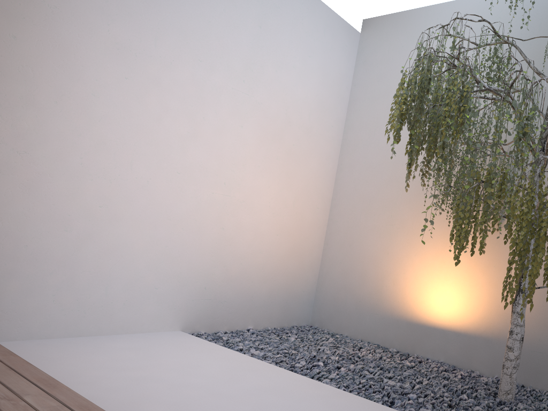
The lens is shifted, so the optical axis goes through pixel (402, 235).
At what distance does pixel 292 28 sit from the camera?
417 cm

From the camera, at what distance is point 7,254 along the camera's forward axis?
2.60m

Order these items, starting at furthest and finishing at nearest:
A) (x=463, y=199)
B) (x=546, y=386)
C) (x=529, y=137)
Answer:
(x=546, y=386)
(x=463, y=199)
(x=529, y=137)

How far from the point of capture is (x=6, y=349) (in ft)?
6.82

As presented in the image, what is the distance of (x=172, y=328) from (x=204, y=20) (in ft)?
7.79

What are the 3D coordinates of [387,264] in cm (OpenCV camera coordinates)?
(-12, 28, 437)

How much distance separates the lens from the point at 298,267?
4.57 metres

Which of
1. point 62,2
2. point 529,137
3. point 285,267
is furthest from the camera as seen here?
point 285,267

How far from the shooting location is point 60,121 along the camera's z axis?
274cm

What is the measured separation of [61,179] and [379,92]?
2.91 meters

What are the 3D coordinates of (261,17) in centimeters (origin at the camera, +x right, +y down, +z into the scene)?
(-123, -188, 387)

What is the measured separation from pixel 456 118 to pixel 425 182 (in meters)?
1.89

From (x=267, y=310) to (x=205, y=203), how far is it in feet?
4.02

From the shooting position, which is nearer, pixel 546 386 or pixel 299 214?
pixel 546 386

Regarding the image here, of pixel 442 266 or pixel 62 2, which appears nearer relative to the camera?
pixel 62 2

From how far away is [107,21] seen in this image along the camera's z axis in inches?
114

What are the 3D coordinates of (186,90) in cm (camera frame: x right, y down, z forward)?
(-163, -109, 338)

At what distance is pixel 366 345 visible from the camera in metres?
4.19

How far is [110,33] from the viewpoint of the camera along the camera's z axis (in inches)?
115

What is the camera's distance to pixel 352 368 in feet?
10.7

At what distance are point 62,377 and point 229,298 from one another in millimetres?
1714

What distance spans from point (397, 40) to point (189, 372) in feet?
12.1

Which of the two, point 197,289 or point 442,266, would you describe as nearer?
point 197,289
